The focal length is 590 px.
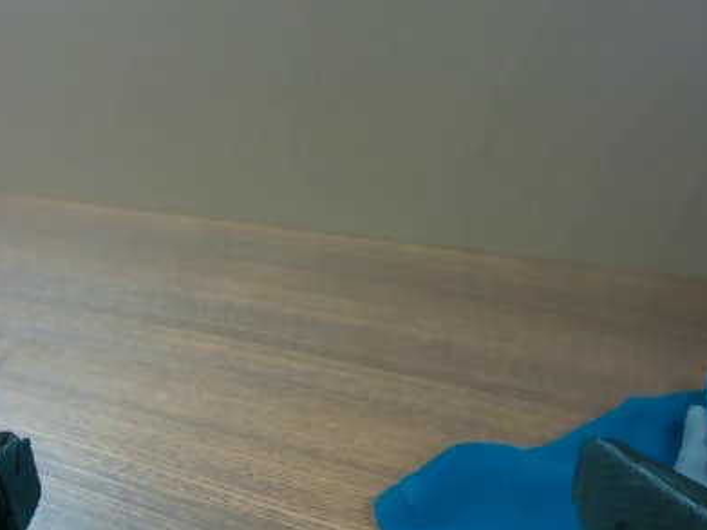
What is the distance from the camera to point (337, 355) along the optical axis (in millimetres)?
449

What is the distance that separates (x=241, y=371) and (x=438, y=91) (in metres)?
0.32

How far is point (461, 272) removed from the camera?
581 millimetres

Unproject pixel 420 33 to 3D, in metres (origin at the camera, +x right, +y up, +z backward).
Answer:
(0.060, 0.211, -0.535)

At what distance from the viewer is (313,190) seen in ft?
2.10

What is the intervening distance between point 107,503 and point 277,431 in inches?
4.22

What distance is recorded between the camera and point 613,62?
1.660ft

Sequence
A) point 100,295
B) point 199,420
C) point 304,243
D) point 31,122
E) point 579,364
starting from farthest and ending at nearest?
point 31,122 → point 304,243 → point 100,295 → point 579,364 → point 199,420

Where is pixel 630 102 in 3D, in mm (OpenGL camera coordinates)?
(236, 140, -518)

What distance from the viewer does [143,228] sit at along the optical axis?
0.66 m

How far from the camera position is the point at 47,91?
67.4 cm

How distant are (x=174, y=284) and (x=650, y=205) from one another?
445mm

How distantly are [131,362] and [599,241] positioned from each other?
1.450 ft

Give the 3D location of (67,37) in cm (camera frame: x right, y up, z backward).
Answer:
(-32.5, 25.9, -63.3)

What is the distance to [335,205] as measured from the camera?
641mm

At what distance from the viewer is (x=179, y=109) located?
63.7 centimetres

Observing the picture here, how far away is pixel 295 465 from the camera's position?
1.137 feet

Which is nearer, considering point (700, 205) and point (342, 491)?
point (342, 491)

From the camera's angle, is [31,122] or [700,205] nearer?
[700,205]

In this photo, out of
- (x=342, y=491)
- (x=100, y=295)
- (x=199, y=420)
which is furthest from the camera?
(x=100, y=295)

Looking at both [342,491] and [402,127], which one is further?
[402,127]

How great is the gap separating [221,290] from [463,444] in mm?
284

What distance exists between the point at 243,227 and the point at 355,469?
0.39 m
